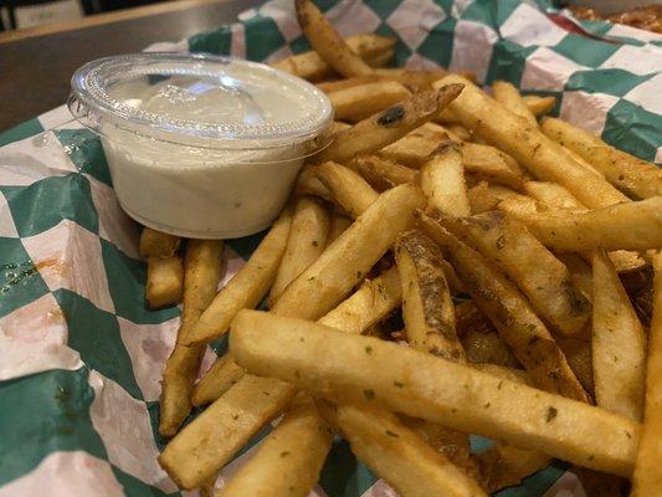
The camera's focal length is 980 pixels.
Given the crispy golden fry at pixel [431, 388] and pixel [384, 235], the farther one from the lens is pixel [384, 235].
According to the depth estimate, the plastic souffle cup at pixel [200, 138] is 249mm from the camera.
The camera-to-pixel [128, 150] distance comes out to 256mm.
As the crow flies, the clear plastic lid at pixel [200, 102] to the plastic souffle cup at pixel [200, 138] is 27mm.
